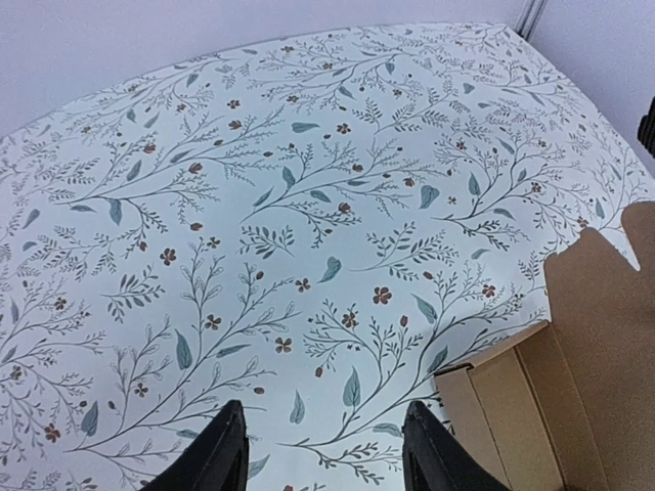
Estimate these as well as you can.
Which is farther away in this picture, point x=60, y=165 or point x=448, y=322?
point x=60, y=165
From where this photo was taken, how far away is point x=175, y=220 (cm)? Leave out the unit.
32.3
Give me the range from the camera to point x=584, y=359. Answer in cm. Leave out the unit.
20.0
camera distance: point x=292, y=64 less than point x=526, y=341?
No
